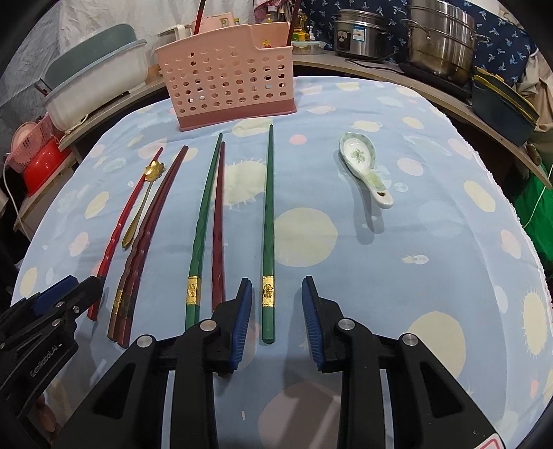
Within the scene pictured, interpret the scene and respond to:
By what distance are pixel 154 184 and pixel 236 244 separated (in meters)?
0.139

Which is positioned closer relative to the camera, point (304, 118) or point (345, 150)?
point (345, 150)

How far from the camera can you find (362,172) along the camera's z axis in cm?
17.3

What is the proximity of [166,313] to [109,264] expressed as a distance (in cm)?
8.6

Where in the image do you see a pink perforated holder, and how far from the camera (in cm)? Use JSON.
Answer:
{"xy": [227, 82], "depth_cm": 23.3}

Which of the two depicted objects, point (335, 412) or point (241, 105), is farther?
point (241, 105)

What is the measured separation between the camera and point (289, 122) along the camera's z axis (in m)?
0.255

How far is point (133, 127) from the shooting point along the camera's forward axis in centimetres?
32.7

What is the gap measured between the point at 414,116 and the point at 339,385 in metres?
0.360

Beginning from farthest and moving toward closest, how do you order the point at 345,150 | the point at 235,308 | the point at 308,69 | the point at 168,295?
the point at 308,69 > the point at 345,150 > the point at 168,295 > the point at 235,308

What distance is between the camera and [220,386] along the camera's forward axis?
0.093 meters

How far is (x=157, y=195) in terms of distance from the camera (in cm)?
19.1

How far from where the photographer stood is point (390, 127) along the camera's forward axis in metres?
0.232

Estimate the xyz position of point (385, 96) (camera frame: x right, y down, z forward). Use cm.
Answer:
(19.5, -24.7, 29.8)

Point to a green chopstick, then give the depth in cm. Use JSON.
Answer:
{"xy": [268, 241], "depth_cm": 14.7}

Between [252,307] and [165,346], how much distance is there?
66 millimetres

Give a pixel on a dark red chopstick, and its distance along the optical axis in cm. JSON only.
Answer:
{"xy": [217, 222], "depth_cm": 16.3}

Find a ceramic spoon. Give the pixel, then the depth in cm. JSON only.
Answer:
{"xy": [366, 165], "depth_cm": 18.7}

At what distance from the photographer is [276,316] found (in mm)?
117

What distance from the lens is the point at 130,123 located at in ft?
1.135

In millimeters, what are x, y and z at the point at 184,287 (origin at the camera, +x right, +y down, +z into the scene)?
(-64, 38, 133)
